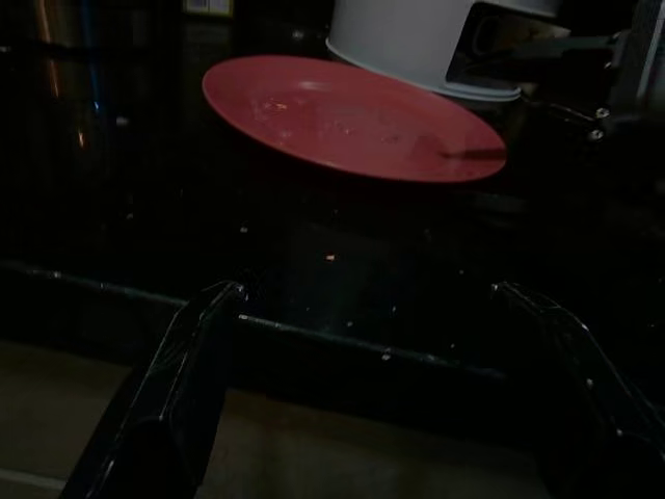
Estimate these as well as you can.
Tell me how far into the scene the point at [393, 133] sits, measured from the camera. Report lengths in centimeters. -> 31.3 cm
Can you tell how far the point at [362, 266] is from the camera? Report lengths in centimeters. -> 18.4 cm
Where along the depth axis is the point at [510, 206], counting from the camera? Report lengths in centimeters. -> 26.1 cm
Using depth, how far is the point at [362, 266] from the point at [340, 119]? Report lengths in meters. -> 0.165 m
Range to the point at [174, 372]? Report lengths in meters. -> 0.071 m
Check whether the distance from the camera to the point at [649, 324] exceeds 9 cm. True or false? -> true
